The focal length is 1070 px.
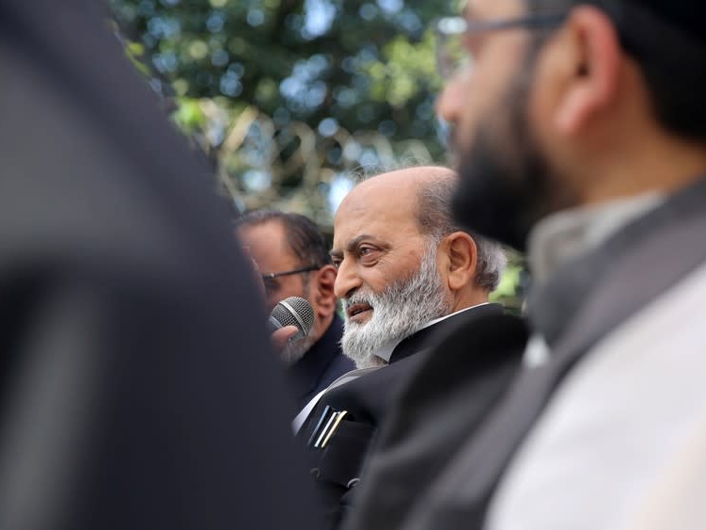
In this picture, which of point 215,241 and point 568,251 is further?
point 568,251

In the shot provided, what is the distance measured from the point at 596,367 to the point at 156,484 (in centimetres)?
55

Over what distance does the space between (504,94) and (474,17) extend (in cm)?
15

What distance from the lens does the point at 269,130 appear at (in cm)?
1542

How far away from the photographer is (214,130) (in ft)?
38.5

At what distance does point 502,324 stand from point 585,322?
0.46 metres

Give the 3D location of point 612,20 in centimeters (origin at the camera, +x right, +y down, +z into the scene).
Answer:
(34, -32, 139)

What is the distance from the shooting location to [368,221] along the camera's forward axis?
422 centimetres

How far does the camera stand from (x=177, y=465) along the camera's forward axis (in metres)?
0.87

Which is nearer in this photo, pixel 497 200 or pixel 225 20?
pixel 497 200

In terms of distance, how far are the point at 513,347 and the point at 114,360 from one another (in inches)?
38.7

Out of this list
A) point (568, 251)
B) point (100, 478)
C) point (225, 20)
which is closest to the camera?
point (100, 478)

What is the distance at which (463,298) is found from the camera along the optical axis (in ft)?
13.5

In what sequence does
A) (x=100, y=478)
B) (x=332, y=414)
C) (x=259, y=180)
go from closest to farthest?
1. (x=100, y=478)
2. (x=332, y=414)
3. (x=259, y=180)

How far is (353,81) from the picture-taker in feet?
69.2

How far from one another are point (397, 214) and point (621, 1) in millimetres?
2814

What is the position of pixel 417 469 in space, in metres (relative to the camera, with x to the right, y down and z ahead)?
(0.09, 0.28, 1.49)

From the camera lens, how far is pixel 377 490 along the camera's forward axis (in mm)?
1502

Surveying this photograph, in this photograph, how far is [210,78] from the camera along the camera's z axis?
770 inches

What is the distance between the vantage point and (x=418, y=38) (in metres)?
20.3

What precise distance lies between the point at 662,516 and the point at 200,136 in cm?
683

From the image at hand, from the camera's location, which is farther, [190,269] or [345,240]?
[345,240]

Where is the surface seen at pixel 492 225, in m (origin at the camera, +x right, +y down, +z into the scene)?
(0.21, -0.06, 1.58)
